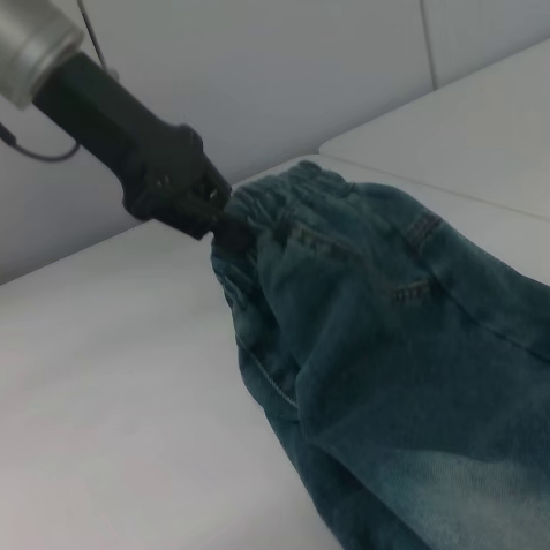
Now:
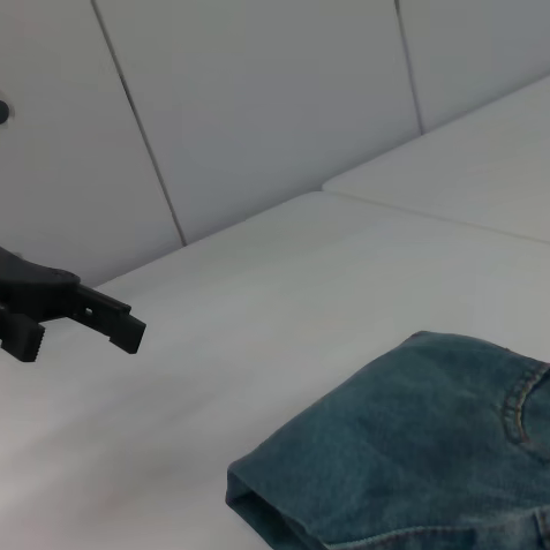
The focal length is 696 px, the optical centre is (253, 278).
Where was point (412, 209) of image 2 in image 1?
[423, 180]
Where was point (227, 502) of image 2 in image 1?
out of view
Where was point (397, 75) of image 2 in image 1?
[409, 20]
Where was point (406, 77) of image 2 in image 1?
[419, 23]
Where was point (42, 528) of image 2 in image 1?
out of view
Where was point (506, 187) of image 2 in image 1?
[537, 157]
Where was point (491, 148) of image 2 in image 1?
[517, 108]
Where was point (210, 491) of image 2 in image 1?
out of view
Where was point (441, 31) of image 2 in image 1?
out of view
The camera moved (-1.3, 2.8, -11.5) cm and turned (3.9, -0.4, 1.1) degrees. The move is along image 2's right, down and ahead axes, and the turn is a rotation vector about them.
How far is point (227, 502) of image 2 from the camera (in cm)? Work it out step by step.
In image 1: out of view, so can't triangulate
Estimated depth ≈ 42.9 cm
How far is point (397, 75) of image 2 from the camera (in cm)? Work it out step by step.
In image 1: (409, 20)
Lens distortion: small
Corrected for the turn = (409, 20) rotated by (-3.9, 0.4, -1.1) degrees = (406, 69)
Disparity in x = 406 - 397 = 9 px, too small to triangulate
Estimated depth ≈ 99.4 cm
